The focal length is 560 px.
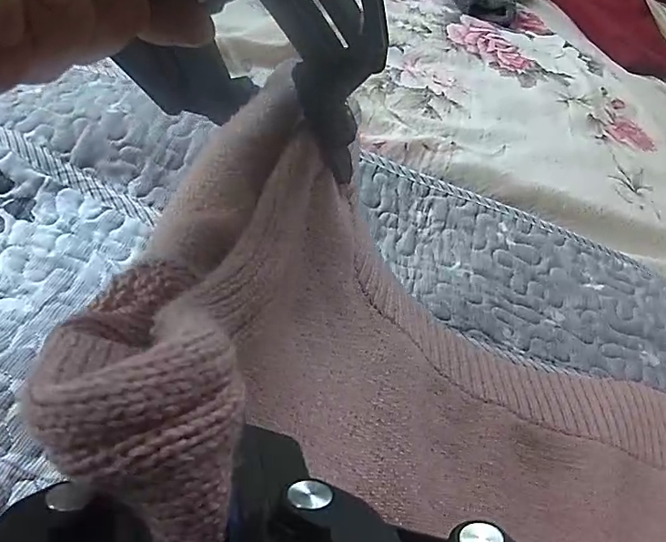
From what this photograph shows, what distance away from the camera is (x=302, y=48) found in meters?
0.199

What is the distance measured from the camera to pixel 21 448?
0.738 ft

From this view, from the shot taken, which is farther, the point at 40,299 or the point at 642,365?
the point at 642,365

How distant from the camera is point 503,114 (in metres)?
0.644

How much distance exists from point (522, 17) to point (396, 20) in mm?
325

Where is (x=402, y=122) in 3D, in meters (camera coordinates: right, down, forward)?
(0.072, -0.142, 0.534)

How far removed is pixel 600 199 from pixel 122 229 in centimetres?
47.2

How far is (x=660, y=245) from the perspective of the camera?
1.689 feet

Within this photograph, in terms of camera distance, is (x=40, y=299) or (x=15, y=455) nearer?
(x=15, y=455)

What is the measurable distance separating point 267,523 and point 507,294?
0.387 meters

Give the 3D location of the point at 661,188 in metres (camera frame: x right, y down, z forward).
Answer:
(0.436, -0.096, 0.630)

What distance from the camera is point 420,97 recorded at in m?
0.619

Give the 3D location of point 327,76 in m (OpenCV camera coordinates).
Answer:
(0.000, -0.075, 0.210)

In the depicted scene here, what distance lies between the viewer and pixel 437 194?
48.4 cm

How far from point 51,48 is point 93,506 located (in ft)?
0.306

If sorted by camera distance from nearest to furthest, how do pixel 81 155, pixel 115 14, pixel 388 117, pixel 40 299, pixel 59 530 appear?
pixel 59 530, pixel 115 14, pixel 40 299, pixel 81 155, pixel 388 117

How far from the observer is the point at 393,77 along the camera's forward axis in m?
0.633

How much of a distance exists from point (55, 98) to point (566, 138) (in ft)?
1.890

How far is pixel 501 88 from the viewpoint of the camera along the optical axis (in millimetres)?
694

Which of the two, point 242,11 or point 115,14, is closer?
point 115,14

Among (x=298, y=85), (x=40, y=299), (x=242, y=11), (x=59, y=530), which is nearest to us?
(x=59, y=530)

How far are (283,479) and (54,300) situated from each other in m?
0.260

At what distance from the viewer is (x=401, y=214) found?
0.467 metres
